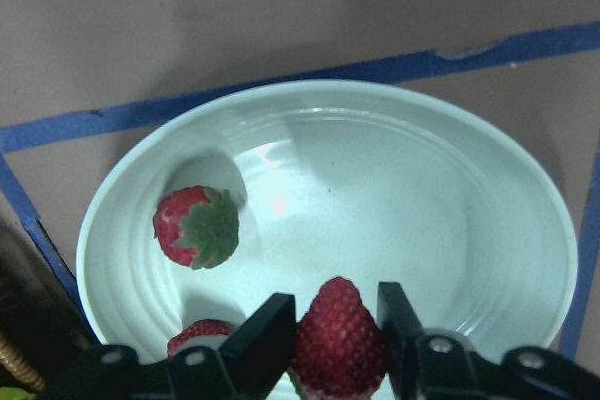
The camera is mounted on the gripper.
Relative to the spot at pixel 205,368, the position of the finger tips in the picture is higher.
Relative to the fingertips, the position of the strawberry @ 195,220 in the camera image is higher.
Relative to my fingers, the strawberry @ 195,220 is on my left.
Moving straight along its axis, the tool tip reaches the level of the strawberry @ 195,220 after 0.9 cm.
